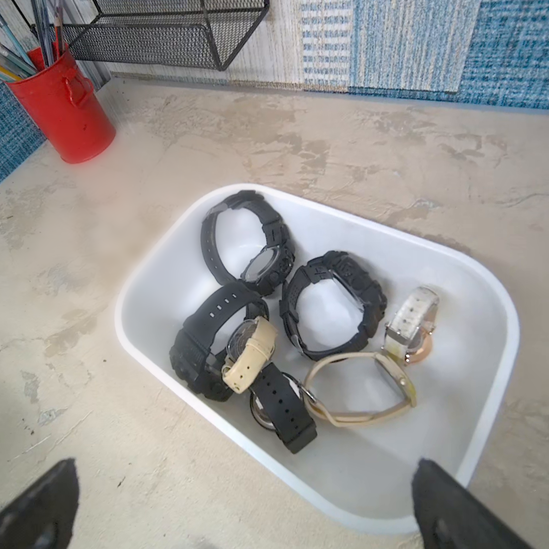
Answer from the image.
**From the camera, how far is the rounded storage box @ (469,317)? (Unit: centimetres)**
22.5cm.

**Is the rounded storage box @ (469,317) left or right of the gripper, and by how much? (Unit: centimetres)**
Right: 14.7cm.

